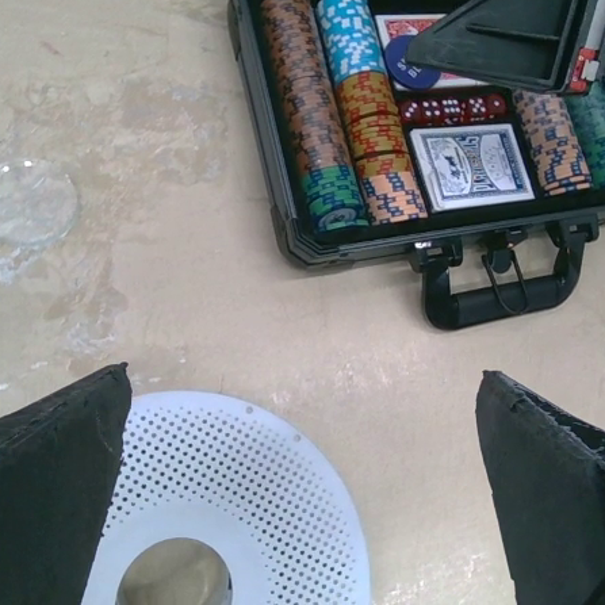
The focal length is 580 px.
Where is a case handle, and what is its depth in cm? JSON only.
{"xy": [500, 301], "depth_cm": 41.8}
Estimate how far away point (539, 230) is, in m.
0.44
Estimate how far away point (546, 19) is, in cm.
30.0
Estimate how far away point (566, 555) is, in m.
0.09
